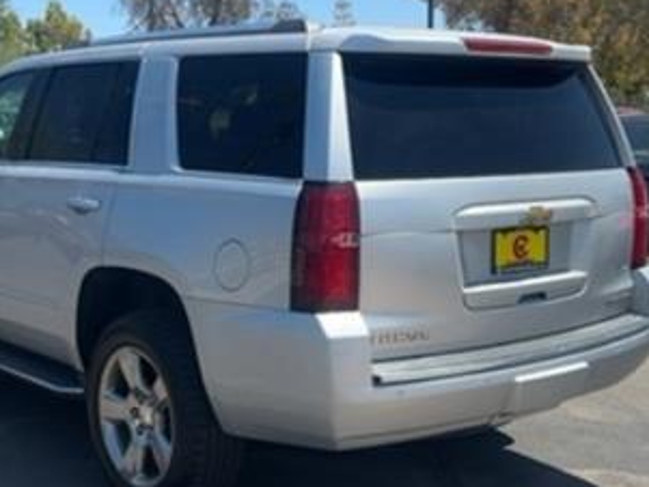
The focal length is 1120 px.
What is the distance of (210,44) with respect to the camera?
457 cm

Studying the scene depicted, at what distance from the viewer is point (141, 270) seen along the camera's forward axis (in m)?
4.44

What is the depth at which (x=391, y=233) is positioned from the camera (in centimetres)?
393

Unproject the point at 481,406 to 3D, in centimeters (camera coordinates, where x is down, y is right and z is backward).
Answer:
(59, 57, -414)

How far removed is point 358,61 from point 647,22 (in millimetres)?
38349

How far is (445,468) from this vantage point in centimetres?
526

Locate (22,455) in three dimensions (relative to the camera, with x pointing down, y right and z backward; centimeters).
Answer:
(101, -144, -530)

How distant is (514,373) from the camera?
4225mm

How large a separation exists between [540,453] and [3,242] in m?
2.81

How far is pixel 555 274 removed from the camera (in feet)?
14.7

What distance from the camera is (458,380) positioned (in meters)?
4.08

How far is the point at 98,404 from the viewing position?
15.5ft

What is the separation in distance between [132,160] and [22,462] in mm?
1594

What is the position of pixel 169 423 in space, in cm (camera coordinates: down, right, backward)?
(71, -61, -440)

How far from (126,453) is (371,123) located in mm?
1750

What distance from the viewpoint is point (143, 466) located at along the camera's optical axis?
456cm

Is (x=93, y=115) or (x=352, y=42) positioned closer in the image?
(x=352, y=42)

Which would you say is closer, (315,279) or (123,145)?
(315,279)

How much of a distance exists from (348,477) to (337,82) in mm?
2000

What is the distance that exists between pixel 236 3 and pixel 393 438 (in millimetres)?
38181
